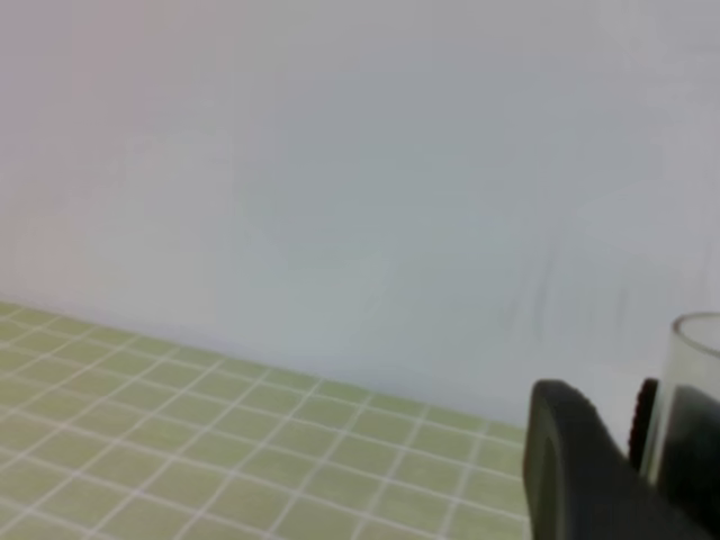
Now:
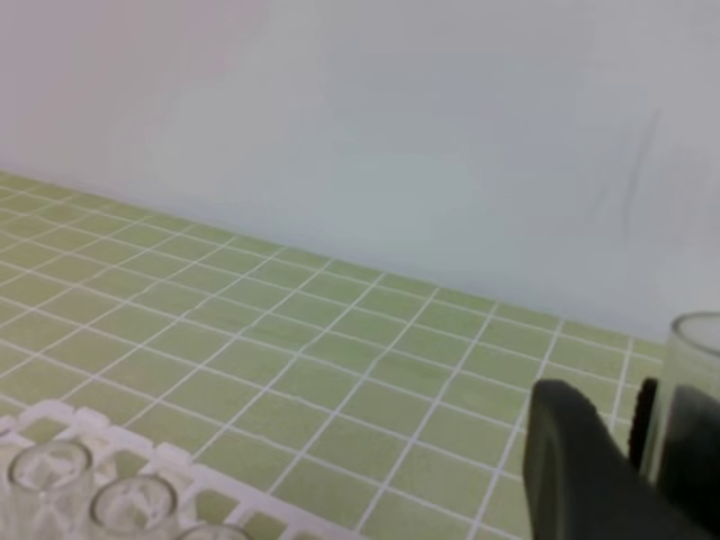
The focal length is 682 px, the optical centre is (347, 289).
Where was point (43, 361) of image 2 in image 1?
out of view
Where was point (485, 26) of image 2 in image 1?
[396, 159]
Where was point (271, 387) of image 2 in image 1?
[204, 511]
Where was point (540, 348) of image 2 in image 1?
[465, 452]
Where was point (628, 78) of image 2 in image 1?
[524, 204]
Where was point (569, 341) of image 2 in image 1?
[492, 443]
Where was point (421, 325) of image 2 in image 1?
[353, 434]
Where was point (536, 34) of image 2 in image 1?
[441, 166]
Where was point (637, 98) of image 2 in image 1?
[533, 221]
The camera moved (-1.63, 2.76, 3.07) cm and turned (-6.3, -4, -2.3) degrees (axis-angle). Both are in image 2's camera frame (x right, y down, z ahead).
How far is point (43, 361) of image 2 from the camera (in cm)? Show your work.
Same point in image 1: out of view, so can't triangulate
Depth by eye ≈ 43.1 cm
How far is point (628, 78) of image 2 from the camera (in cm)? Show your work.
Same point in image 1: (524, 204)
Lens distortion: small
Without the rotation = (524, 204) rotated by (6.3, 4, 2.3) degrees = (585, 132)
Parallax in y = 132 − 78 = 54 px
Pixels from centre = 132 − 289 = -157 px
Depth = (focal length × move down − pixels from centre × move ahead) / parallax = (682 × 2.76 − (-157) × 3.07) / 54 = (1882.32 − (-481.99)) / 54 = 2364.31 / 54 = 43.8 cm
